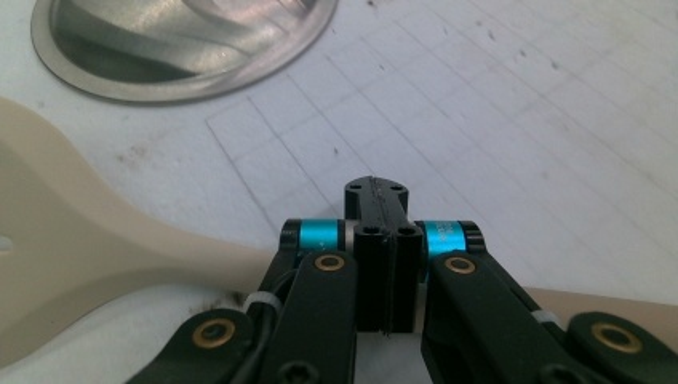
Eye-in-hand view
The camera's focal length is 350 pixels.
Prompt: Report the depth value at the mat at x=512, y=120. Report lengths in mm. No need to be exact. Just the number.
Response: 135

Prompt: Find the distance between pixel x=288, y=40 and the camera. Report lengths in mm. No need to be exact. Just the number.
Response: 155

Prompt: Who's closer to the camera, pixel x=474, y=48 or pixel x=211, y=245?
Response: pixel x=211, y=245

